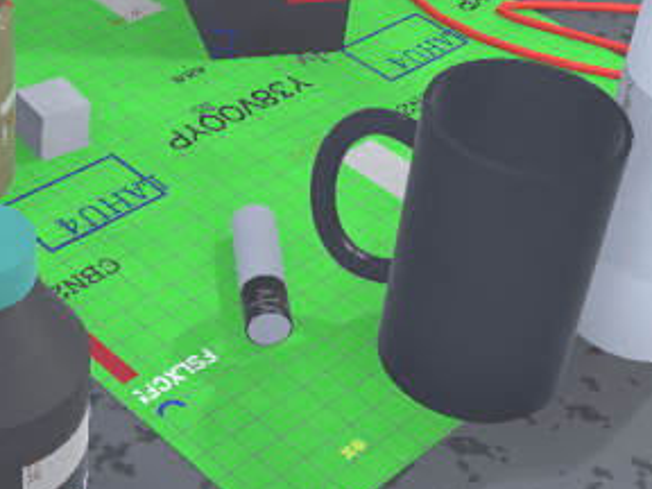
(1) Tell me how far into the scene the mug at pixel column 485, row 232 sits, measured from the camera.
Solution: 0.473m.
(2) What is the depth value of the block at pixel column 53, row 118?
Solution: 0.606m.
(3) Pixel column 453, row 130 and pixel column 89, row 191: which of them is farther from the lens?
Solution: Pixel column 89, row 191.
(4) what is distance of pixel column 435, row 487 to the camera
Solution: 0.502m.
